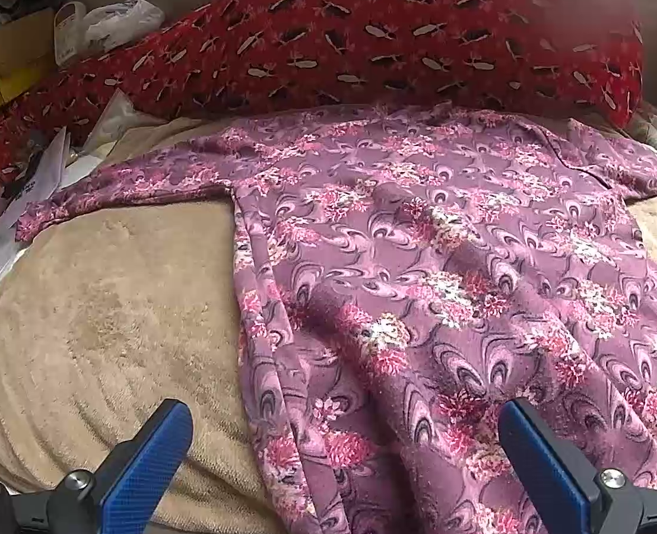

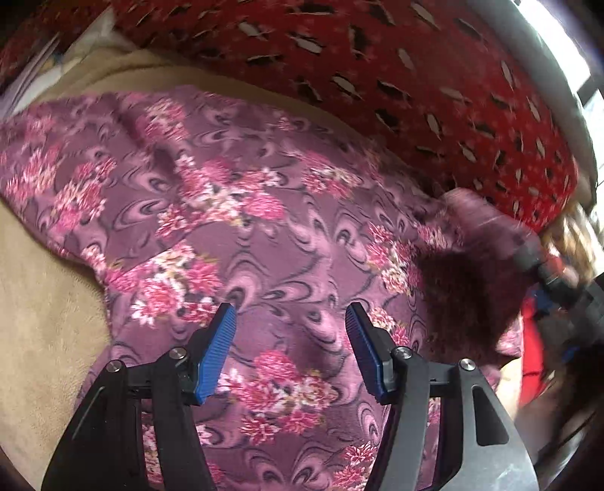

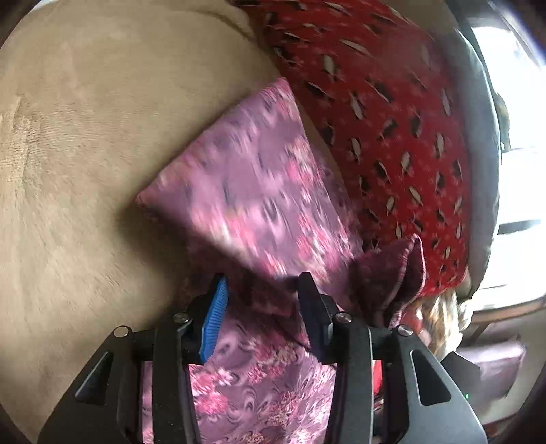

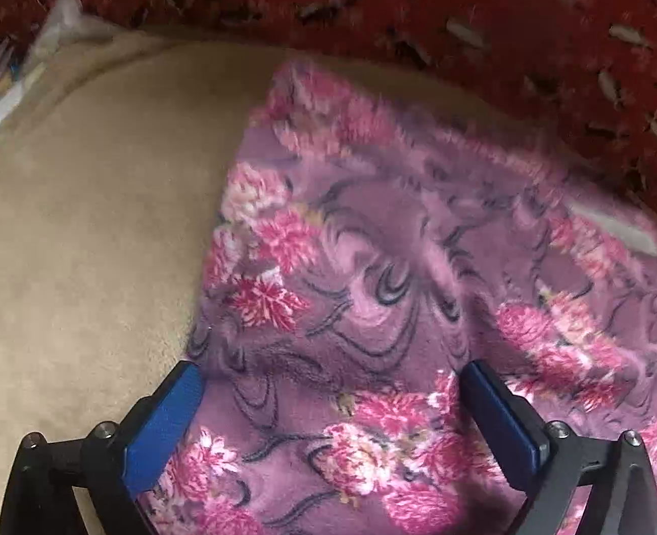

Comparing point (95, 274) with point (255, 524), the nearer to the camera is point (255, 524).
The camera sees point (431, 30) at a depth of 192 mm.
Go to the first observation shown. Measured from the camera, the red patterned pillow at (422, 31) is 503 mm away.
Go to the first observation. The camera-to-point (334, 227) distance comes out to 296 mm.
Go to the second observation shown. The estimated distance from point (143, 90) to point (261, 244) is 224 mm.
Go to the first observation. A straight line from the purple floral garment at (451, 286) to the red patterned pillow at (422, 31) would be 488 mm long.
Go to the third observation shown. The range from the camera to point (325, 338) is 72 mm.
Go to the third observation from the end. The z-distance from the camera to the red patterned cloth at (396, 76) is 232 mm.
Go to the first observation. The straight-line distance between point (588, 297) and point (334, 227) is 214 mm.
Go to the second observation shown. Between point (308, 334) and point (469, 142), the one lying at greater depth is point (469, 142).
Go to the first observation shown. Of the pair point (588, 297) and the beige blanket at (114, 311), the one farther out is the beige blanket at (114, 311).
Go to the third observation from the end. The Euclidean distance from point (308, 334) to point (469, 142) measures 393 mm.
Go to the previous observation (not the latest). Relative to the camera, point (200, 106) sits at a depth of 139 mm.
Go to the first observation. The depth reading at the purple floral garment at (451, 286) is 242 mm.
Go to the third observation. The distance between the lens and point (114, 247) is 93 mm.
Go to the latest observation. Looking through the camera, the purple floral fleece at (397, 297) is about 111 mm away.
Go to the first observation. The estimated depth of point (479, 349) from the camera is 202 mm.
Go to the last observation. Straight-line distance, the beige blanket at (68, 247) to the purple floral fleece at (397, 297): 150 mm.
